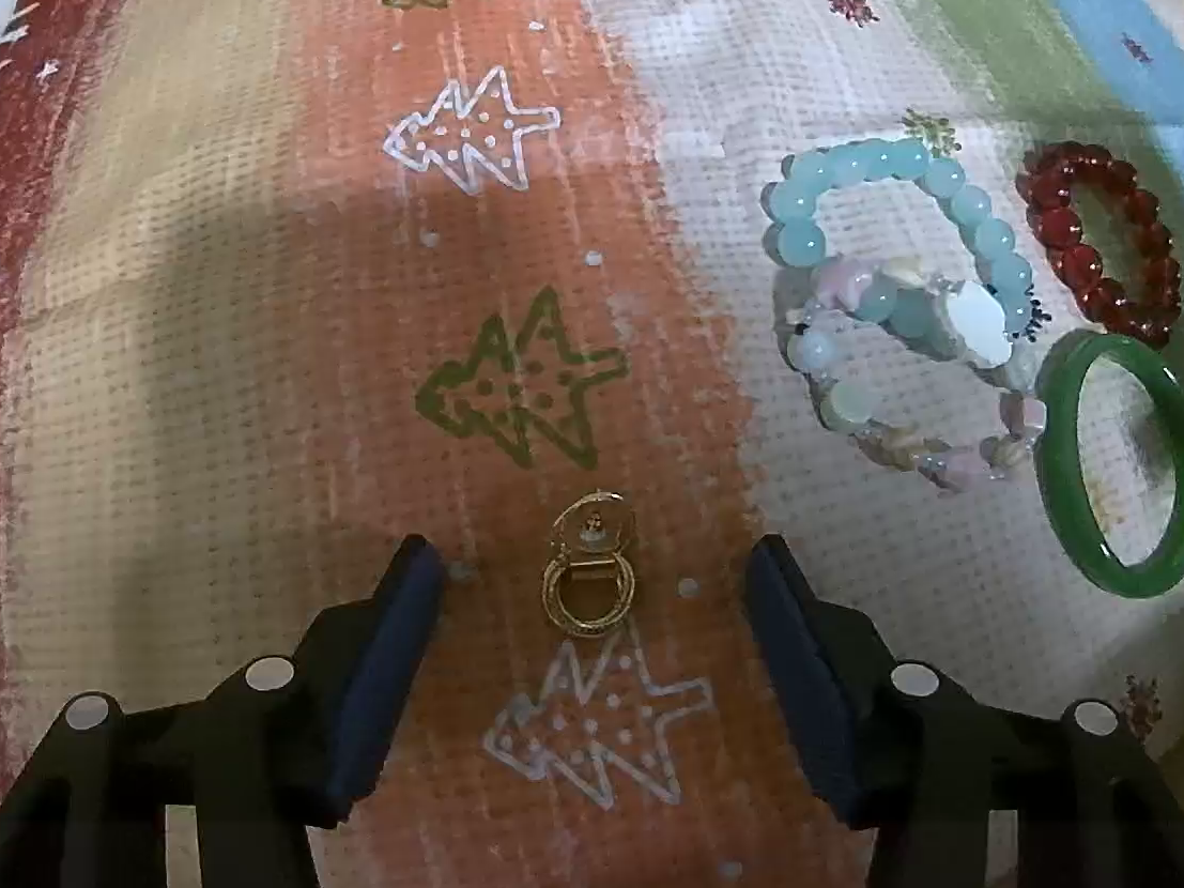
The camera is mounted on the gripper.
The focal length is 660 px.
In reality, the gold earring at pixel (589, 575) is 1.6 cm wide.
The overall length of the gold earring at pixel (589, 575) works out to 2.8 cm.
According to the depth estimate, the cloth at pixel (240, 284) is 13.8 cm from the camera.
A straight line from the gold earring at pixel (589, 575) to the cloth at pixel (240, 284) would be 10.3 cm long.
